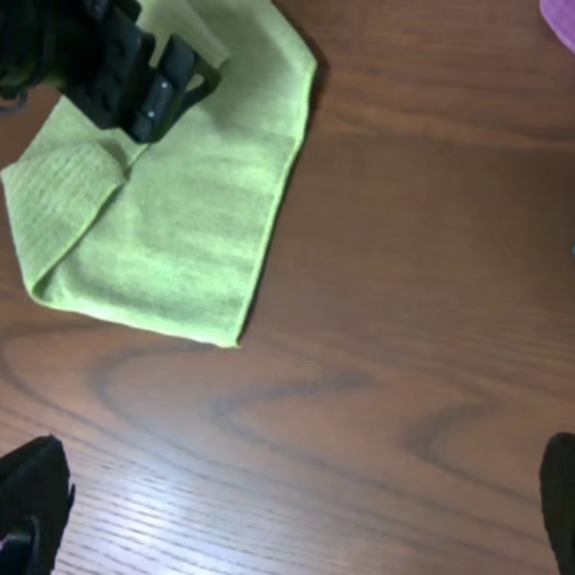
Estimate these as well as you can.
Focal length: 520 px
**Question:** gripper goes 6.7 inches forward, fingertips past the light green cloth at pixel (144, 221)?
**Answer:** no

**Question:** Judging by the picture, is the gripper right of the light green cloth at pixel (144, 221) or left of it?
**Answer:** right

